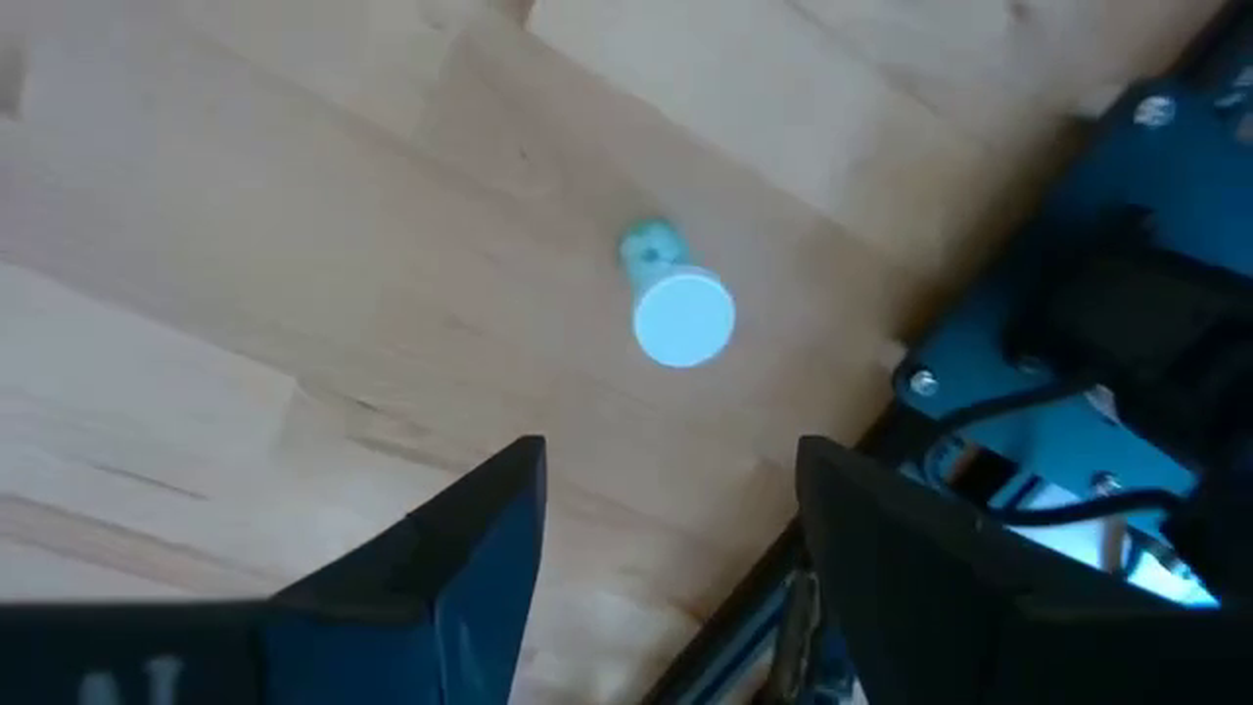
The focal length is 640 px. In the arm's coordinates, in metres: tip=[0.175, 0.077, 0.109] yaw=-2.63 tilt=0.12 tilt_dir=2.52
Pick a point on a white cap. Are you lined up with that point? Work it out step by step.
White cap: at (686, 304)
Where the gripper would land: (655, 318)
Gap right in the picture ≈ 0.008 m
Gap up in the picture ≈ 0.004 m
Picture right, in the arm's axes = (cos(yaw), sin(yaw)) = (cos(-2.63), sin(-2.63)) = (-0.872, -0.490)
Picture up, in the arm's axes = (-sin(yaw), cos(yaw)) = (0.490, -0.872)
Move = gap right × picture right + gap up × picture up = 0.008 × (-0.872, -0.490) + 0.004 × (0.490, -0.872) = (-0.005, -0.007) m
Goal = tip + move = (0.175, 0.077) + (-0.005, -0.007) = (0.170, 0.070) m
Length of the move = √((-0.005)² + (-0.007)²) = 0.009 m
Lined up (within 0.02 m)? 0.009 < 0.02, so yes
